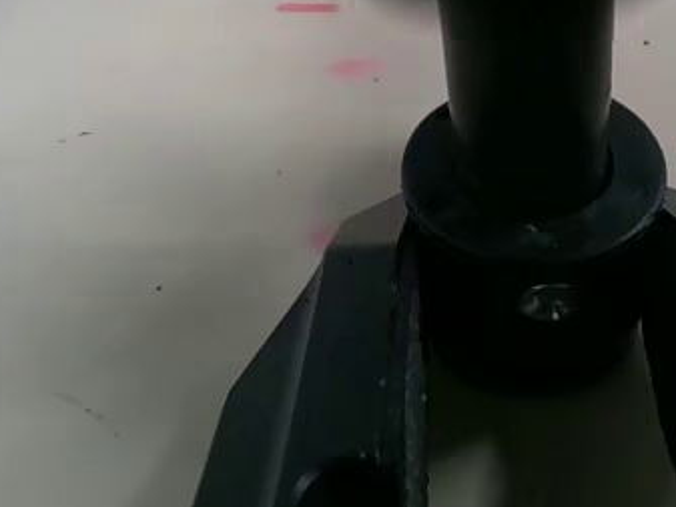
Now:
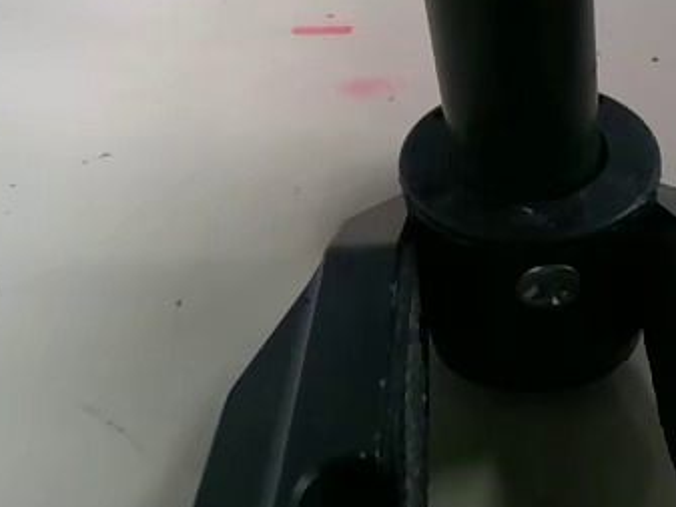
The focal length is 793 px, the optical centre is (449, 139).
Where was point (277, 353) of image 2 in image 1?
on the gripper
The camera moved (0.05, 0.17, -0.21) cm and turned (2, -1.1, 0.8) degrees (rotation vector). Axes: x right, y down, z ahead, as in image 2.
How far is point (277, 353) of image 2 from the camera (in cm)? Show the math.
Match in image 1: it moves with the camera, so can't triangulate
Depth by eye ≈ 6.8 cm
